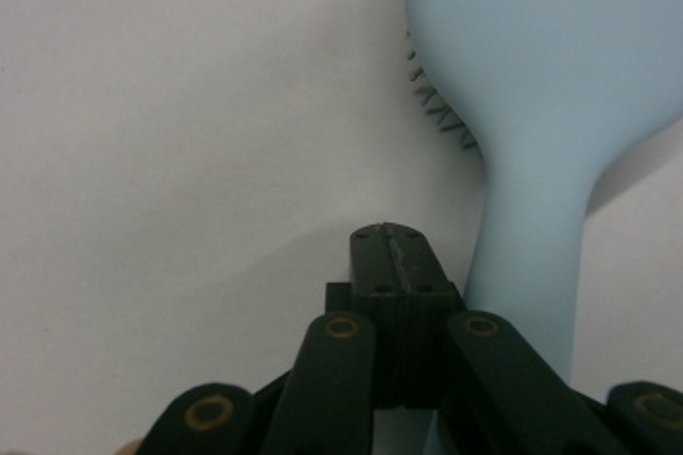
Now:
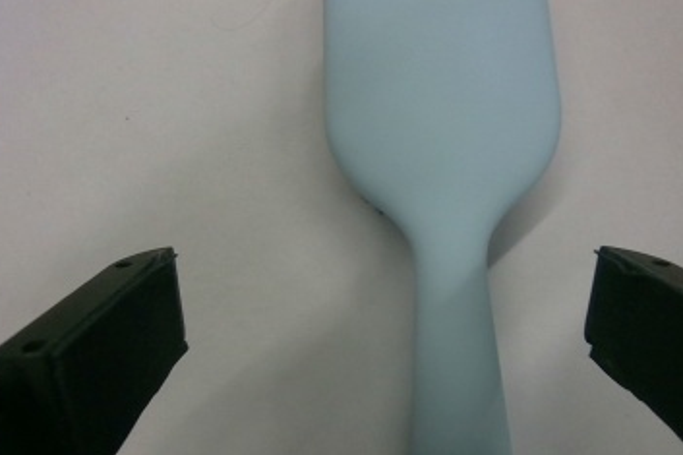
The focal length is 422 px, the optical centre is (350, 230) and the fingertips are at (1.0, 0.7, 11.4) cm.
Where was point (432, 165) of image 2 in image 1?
[546, 75]
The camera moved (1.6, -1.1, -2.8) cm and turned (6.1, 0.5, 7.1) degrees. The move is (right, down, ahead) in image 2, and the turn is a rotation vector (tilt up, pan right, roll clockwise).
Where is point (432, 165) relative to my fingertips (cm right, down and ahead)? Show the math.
In image 1: (546, 75)
Lens distortion: small
Without the rotation = (546, 75) rotated by (-6.1, -0.5, -7.1) degrees = (518, 103)
Shift in x = 518 − 432 = 86 px
Pixels from centre = 518 − 350 = 168 px
Depth = (focal length × move right − pixels from centre × move ahead) / shift = (422 × 1.6 − 168 × (-2.8)) / 86 = (675.2 − (-470.4)) / 86 = 1145.6 / 86 = 13.3 cm
Right of the camera = (x − centre x) × depth / focal length = (432 − 350) × 13.3 / 422 = 2.6 cm
Down from the camera = (y − centre y) × depth / focal length = (165 − 230) × 13.3 / 422 = -2.0 cm
Offset = (right, down, depth) − fingertips = (2.6, -2.0, 13.3) − (1.0, 0.7, 11.4) = (1.6, -2.7, 1.9) cm
Is that point where the fingertips would close? no
